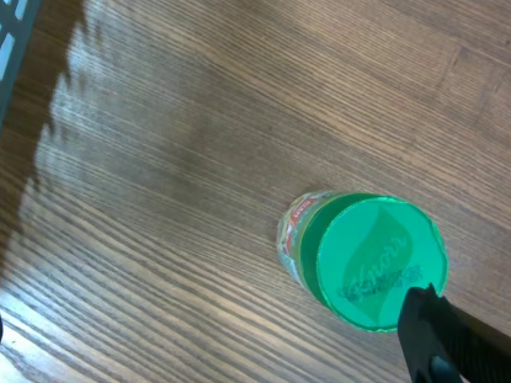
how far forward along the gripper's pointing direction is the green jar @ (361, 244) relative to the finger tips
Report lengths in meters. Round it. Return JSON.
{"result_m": 0.09}

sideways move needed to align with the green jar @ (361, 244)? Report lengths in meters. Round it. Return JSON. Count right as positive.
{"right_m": 0.08}

